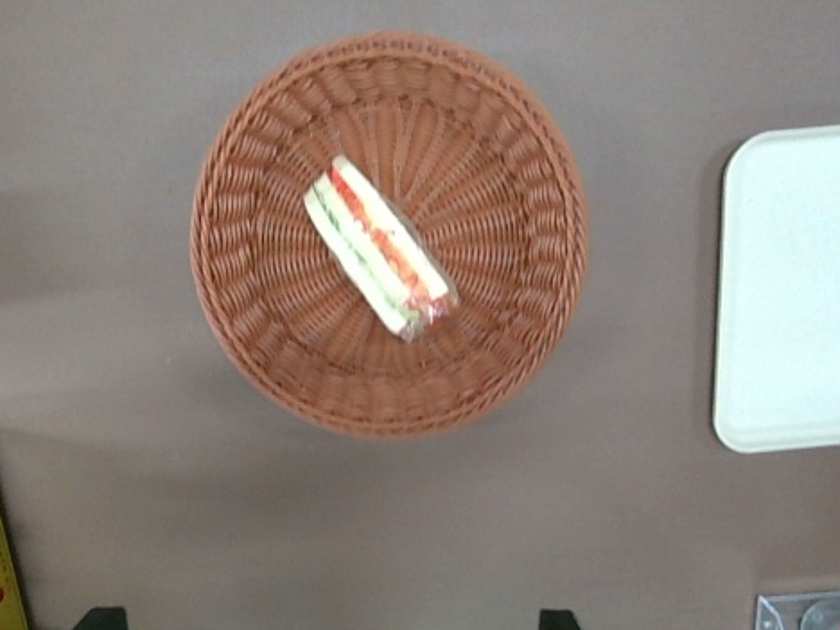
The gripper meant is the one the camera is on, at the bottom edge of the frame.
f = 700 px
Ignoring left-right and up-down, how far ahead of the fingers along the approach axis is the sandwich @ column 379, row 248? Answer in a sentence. Depth-wise, along the approach, the sandwich @ column 379, row 248 lies in front of the fingers by 32.8cm.
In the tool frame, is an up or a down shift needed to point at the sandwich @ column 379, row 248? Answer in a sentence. To aim directly at the sandwich @ column 379, row 248, the end effector must shift, in its own frame, up.
